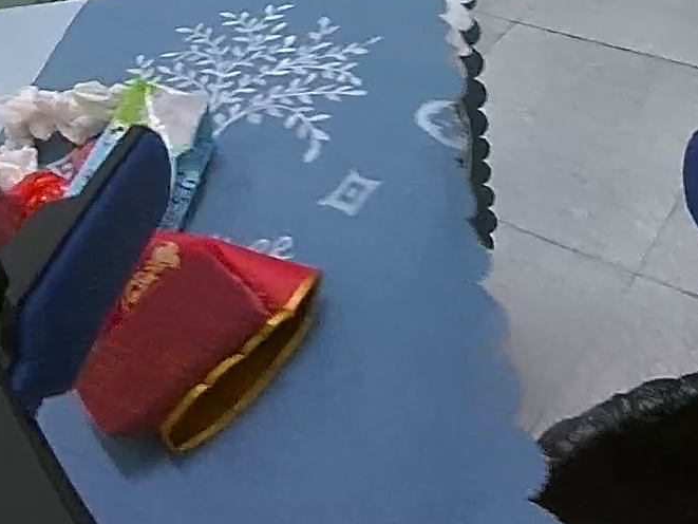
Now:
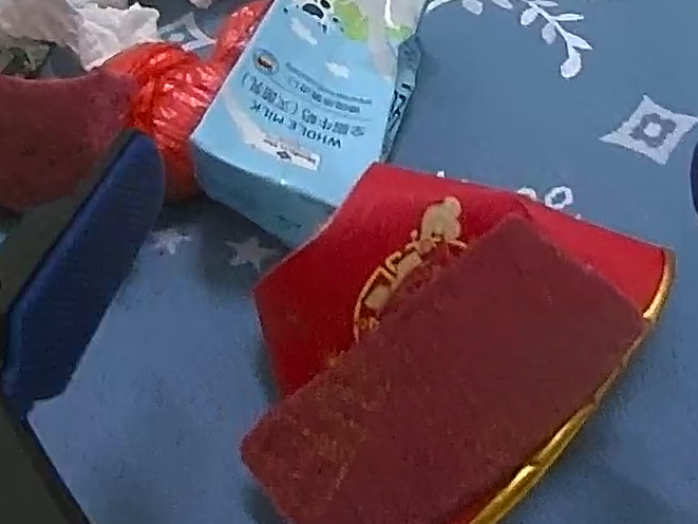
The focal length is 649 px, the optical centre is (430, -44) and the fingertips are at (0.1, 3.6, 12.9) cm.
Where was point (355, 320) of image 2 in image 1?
[124, 309]
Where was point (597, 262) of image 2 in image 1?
[255, 275]
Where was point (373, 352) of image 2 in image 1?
[128, 324]
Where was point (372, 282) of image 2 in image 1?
[129, 289]
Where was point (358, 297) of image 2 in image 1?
[124, 297]
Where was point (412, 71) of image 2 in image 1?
[197, 170]
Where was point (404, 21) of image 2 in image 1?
[184, 140]
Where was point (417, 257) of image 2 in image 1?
[153, 274]
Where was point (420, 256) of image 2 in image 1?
[155, 274]
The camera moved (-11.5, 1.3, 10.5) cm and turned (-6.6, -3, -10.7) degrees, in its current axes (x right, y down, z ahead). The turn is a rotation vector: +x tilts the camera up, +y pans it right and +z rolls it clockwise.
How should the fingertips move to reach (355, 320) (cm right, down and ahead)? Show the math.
Same point in image 1: (124, 309)
Lens distortion: too large to triangulate
Depth ≈ 12.2 cm
Right of the camera ≈ -1.6 cm
Down from the camera ≈ 7.8 cm
Offset = (right, down, depth) - fingertips = (-1.6, 7.8, 12.2) - (0.1, 3.6, 12.9) = (-1.7, 4.2, -0.7) cm
Between the fingers? no
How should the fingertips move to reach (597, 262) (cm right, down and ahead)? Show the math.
Same point in image 1: (255, 275)
Lens distortion: too large to triangulate
Depth ≈ 13.6 cm
Right of the camera ≈ 3.9 cm
Down from the camera ≈ 7.1 cm
Offset = (right, down, depth) - fingertips = (3.9, 7.1, 13.6) - (0.1, 3.6, 12.9) = (3.8, 3.5, 0.7) cm
Between the fingers? no
